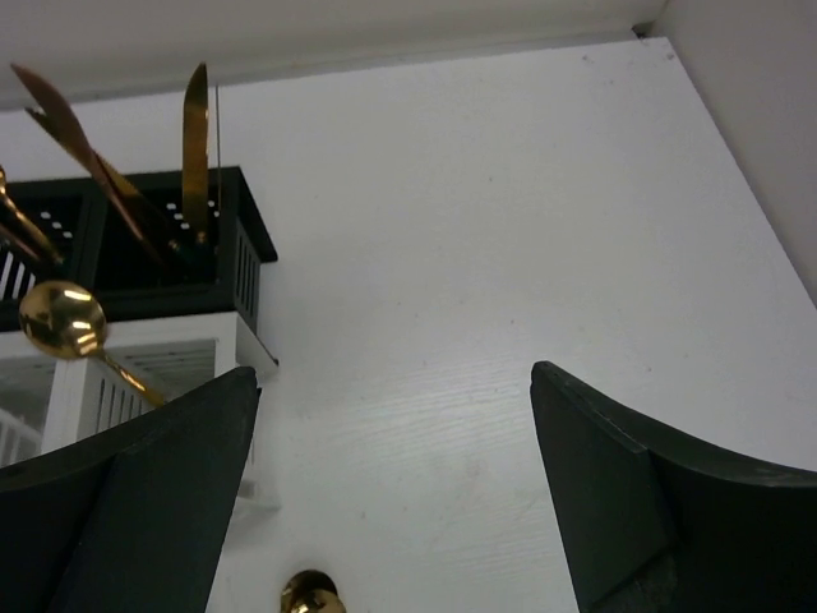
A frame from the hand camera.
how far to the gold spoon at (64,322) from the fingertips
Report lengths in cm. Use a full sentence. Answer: Measured at the fingertips, my distance to the gold spoon at (64,322) is 23.1 centimeters.
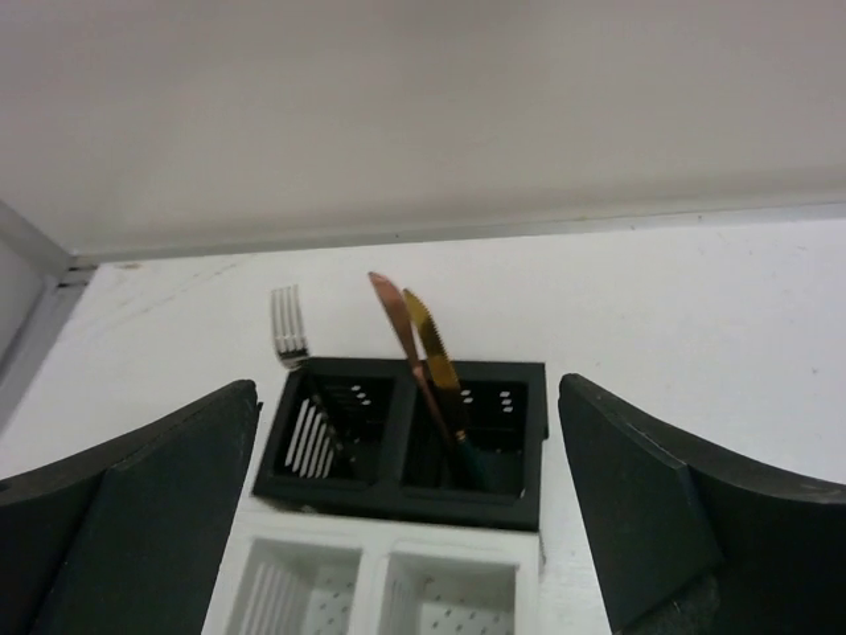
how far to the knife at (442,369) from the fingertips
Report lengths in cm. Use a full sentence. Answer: Measured at the fingertips, my distance to the knife at (442,369) is 20.3 centimeters.
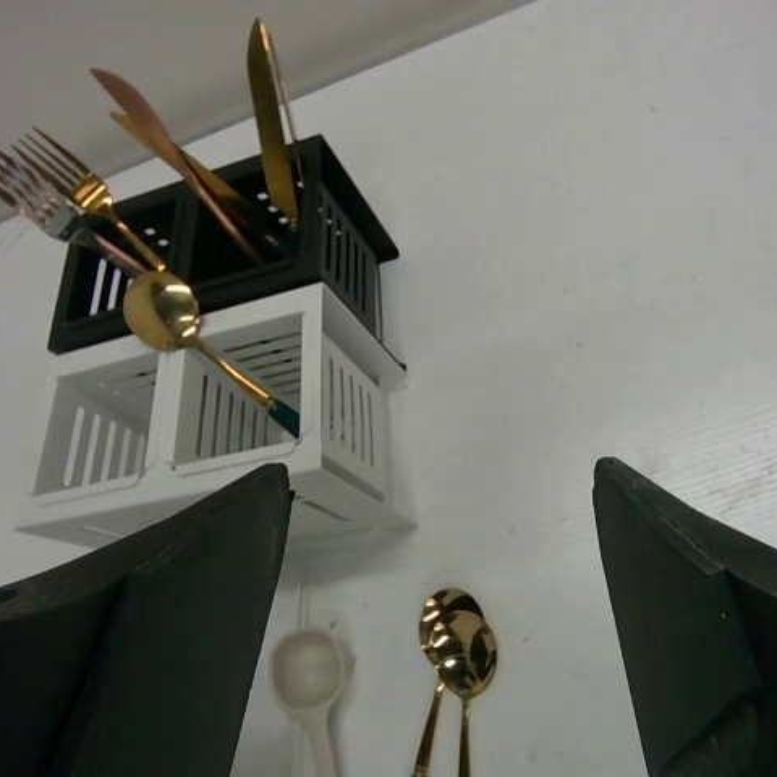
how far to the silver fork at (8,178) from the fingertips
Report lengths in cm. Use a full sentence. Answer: Measured at the fingertips, my distance to the silver fork at (8,178) is 40.7 centimeters.
